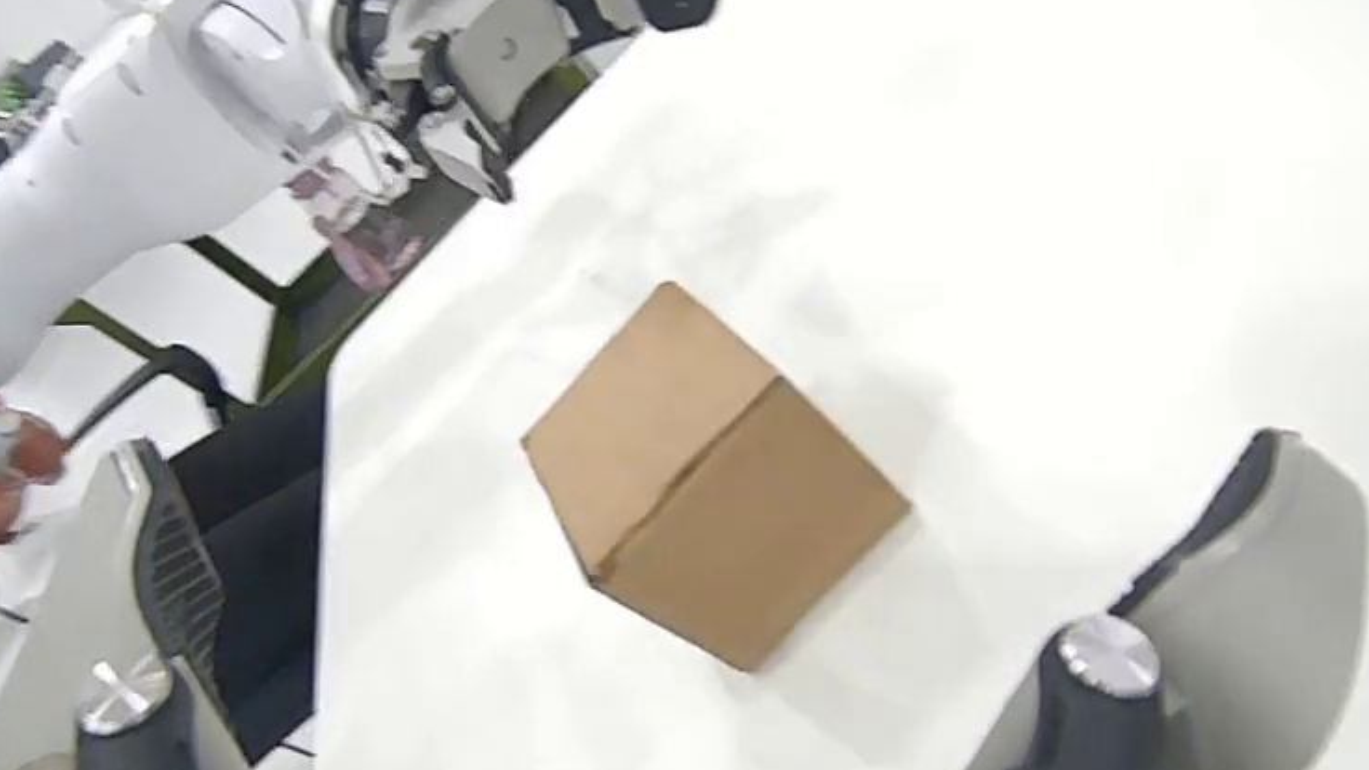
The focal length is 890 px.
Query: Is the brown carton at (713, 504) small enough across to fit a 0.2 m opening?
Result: Yes.
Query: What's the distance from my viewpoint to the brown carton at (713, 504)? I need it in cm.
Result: 26.5
